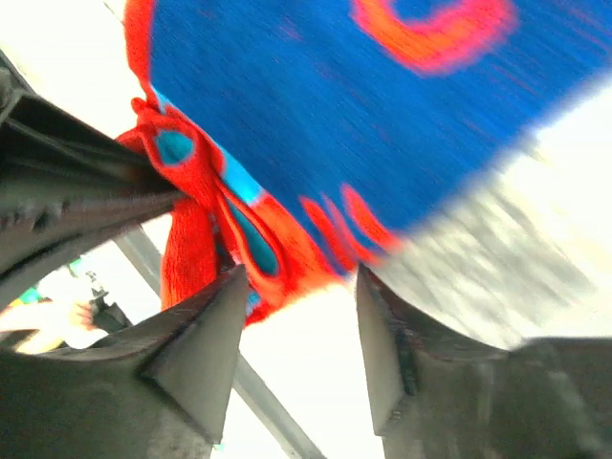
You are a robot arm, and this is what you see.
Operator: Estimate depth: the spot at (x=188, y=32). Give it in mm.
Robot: Approximately 139 millimeters.
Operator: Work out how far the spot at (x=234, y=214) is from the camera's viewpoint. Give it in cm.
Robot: That's 17.9 centimeters.
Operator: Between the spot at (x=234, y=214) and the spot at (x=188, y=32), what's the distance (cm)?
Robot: They're about 7.8 centimeters apart.
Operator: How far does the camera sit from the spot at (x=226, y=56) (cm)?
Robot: The camera is 13.5 centimeters from the spot at (x=226, y=56).
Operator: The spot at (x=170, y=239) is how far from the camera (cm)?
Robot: About 18.0 centimeters.
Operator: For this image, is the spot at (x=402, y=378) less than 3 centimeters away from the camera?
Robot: No.
